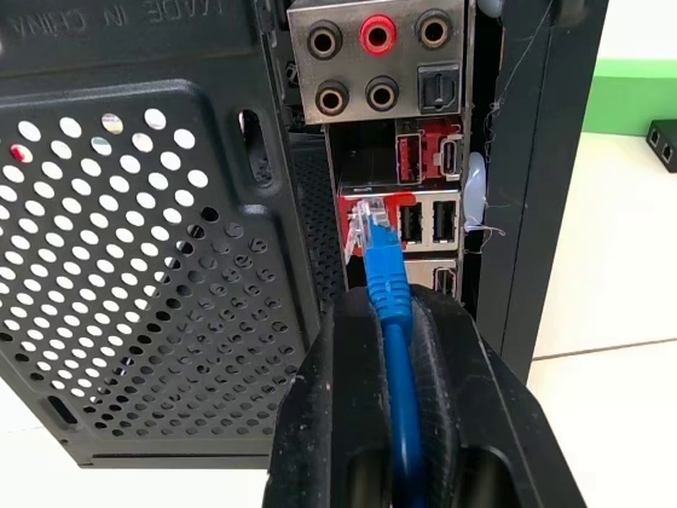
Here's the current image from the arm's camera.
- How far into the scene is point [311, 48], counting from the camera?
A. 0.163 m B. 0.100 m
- B.
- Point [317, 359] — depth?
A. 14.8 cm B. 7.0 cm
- B.
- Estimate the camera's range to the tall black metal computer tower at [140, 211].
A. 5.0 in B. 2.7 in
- A.
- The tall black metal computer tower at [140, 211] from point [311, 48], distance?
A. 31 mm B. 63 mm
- B.
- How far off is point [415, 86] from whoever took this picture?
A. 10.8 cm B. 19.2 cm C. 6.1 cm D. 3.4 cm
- A.
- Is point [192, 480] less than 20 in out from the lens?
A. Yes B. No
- A.
